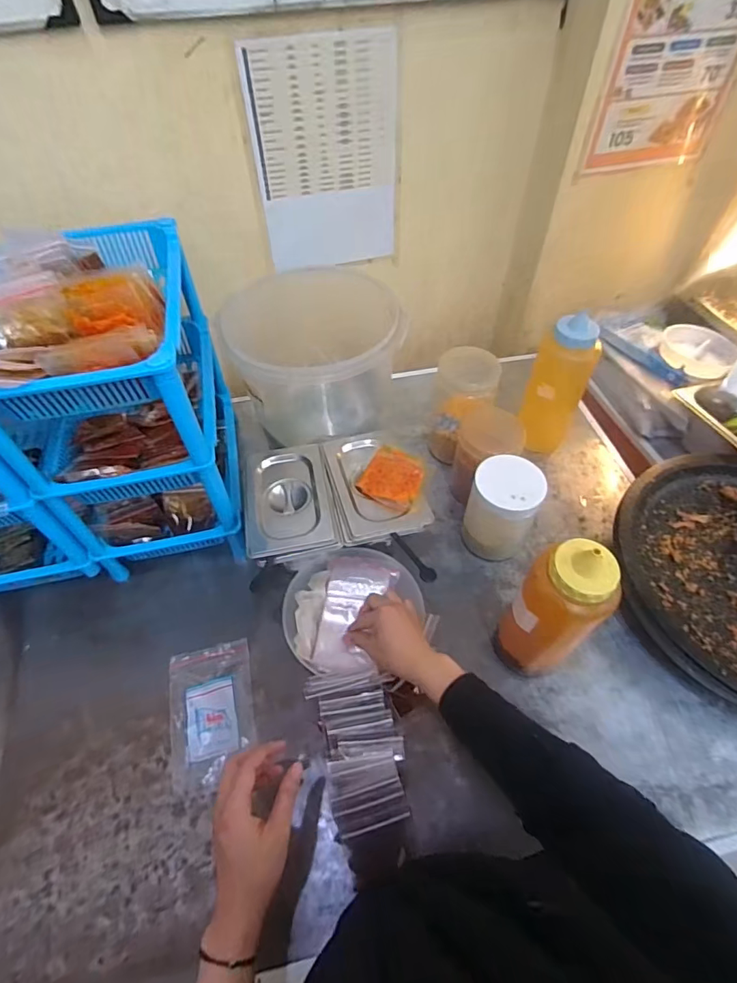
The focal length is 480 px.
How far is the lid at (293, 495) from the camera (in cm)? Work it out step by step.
Opposite edges: (295, 447), (295, 557)
True span ≈ 14.7 cm
Span in the image = 557 − 447 = 110 px
Distance from the camera = focal length × true span ÷ span in the image = 480 × 14.7 ÷ 110 = 64.1 cm
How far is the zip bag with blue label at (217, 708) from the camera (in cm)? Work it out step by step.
Opposite edges: (206, 649), (211, 795)
True span ≈ 17.2 cm
Span in the image = √((211 − 206)² + (795 − 649)²) = 146 px
Distance from the camera = focal length × true span ÷ span in the image = 480 × 17.2 ÷ 146 = 56.5 cm
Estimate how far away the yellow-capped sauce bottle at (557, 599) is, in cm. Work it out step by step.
Opposite edges: (609, 549), (500, 659)
True span ≈ 16.7 cm
Span in the image = √((609 − 500)² + (659 − 549)²) = 155 px
Distance from the camera = focal length × true span ÷ span in the image = 480 × 16.7 ÷ 155 = 51.7 cm
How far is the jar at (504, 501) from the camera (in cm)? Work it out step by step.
Opposite edges: (524, 457), (476, 555)
True span ≈ 14.9 cm
Span in the image = √((524 − 476)² + (555 − 457)²) = 109 px
Distance from the camera = focal length × true span ÷ span in the image = 480 × 14.9 ÷ 109 = 65.6 cm
